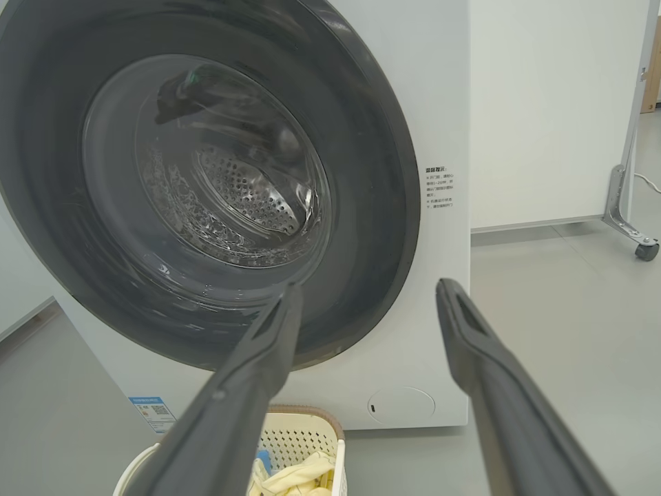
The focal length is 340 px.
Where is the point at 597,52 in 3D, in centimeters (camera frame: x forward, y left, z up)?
(76.1, -67.2, 49.7)

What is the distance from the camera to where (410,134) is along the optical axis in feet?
1.069

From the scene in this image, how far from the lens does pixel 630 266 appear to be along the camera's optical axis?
817 millimetres

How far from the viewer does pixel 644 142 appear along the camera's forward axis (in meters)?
1.707

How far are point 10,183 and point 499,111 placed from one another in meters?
0.972

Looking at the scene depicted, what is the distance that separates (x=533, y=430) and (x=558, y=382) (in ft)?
2.258

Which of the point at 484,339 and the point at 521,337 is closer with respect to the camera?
the point at 484,339

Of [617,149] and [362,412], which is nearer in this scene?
[362,412]

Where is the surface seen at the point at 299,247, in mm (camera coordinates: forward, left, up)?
(437, 38, 0)

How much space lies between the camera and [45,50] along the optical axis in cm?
32.0

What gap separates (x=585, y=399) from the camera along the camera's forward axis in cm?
54.2

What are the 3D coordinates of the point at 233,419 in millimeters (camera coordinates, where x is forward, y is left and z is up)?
(67, 18, -33)

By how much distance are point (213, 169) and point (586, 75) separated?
94.9 cm

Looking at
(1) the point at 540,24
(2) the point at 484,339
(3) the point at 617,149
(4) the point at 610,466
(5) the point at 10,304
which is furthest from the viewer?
(5) the point at 10,304

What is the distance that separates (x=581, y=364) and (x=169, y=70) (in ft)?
2.634

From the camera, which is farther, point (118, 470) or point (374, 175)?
point (118, 470)

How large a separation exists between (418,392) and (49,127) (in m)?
0.556

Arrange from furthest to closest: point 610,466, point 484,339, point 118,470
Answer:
point 118,470
point 610,466
point 484,339

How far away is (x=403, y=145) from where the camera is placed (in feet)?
0.980

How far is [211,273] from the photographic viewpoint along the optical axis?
0.474 m

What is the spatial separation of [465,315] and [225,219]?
0.400m

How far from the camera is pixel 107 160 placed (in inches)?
15.95

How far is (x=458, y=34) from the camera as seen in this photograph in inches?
10.97
